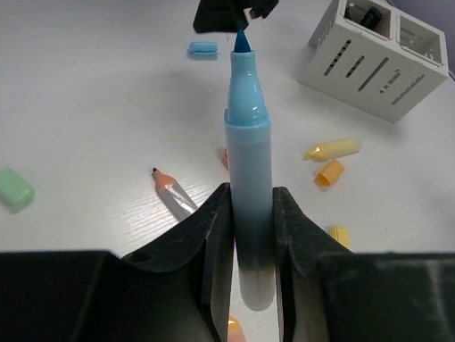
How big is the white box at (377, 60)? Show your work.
True size ≈ 21.8 cm
Edge pixels: (315, 29), (433, 88)
Size in pixels = √((433 − 315)² + (88 − 29)²) = 132 px
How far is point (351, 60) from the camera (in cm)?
51.4
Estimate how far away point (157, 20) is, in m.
0.536
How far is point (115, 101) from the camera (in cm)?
44.1
